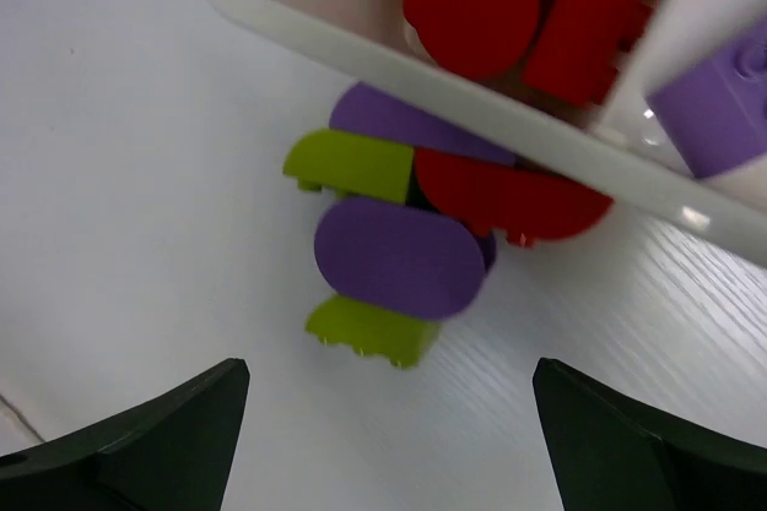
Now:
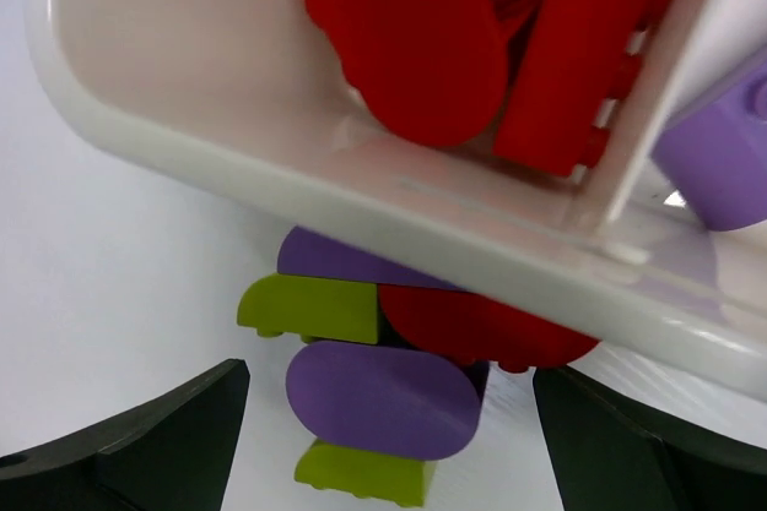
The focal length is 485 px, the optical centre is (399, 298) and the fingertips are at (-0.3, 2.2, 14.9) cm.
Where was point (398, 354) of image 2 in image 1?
[421, 216]
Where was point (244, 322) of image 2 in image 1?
[289, 172]
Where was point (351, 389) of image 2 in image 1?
[373, 245]
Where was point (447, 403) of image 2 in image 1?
[456, 268]
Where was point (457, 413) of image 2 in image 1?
[463, 278]
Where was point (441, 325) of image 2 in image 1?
[463, 191]
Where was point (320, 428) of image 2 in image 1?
[339, 280]
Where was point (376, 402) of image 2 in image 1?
[393, 259]
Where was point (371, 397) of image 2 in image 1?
[389, 254]
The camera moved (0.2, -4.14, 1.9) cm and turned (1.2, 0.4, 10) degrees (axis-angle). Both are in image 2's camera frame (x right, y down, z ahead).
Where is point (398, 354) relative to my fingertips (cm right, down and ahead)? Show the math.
Same point in image 1: (421, 216)
Lens distortion: small
Without the rotation = (421, 216) rotated by (-1.2, -0.4, -10) degrees = (404, 224)
Shift in y = 224 - 354 = -130 px
Pixels from centre = 224 - 298 = -74 px
Depth = (focal length * move down - pixels from centre * move ahead) / shift = (485 * (-4.14) - (-74) * 1.9) / (-130) = (-2007.9 - (-140.6)) / (-130) = -1867.3 / (-130) = 14.4 cm
Right of the camera = (x - centre x) * depth / focal length = (398 - 399) * 14.4 / 485 = 0.0 cm
Down from the camera = (y - centre y) * depth / focal length = (354 - 298) * 14.4 / 485 = 1.7 cm
From the fingertips = (right, down, depth) - fingertips = (0.0, 1.7, 14.4) - (-0.3, 2.2, 14.9) = (0.3, -0.5, -0.5) cm
Between the fingers? yes
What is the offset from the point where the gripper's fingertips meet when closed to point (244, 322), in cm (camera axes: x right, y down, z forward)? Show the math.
Same point in image 1: (289, 172)
Lens distortion: small
Without the rotation = (289, 172) rotated by (-1.2, -0.4, -10) degrees = (267, 204)
Shift in y = 204 - 322 = -118 px
Pixels from centre = 204 - 298 = -94 px
Depth = (focal length * move down - pixels from centre * move ahead) / shift = (485 * (-4.14) - (-94) * 1.9) / (-118) = (-2007.9 - (-178.6)) / (-118) = -1829.3 / (-118) = 15.5 cm
Right of the camera = (x - centre x) * depth / focal length = (244 - 399) * 15.5 / 485 = -5.0 cm
Down from the camera = (y - centre y) * depth / focal length = (322 - 298) * 15.5 / 485 = 0.8 cm
From the fingertips = (right, down, depth) - fingertips = (-5.0, 0.8, 15.5) - (-0.3, 2.2, 14.9) = (-4.7, -1.4, 0.6) cm
Between the fingers? maybe
